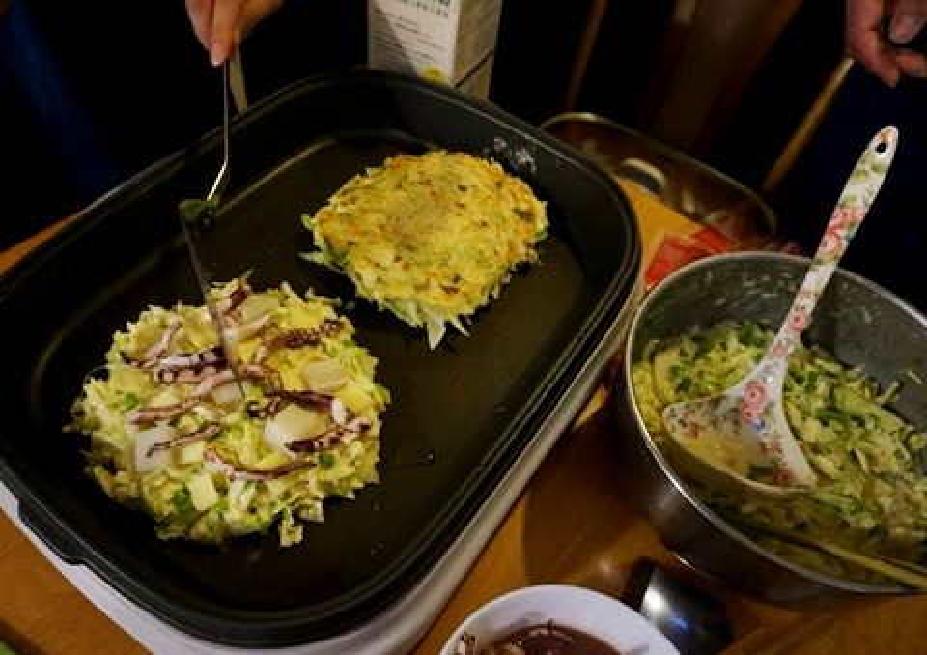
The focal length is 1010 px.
Whats the length of the octopus tentacle slice at pixel 203,393
Tell me briefly.
Answer: It comes to about 8.4 centimetres.
What distance is the metal spatula from the camera at? Tell me briefly.
Answer: Around 65.9 centimetres.
Please tell me the depth of the spoon handle as seen from the camera. Tell me briefly.
Answer: About 56.1 centimetres.
the depth at the octopus tentacle slice at pixel 203,393? Tell me briefly.
Answer: Roughly 57.1 centimetres from the viewpoint.
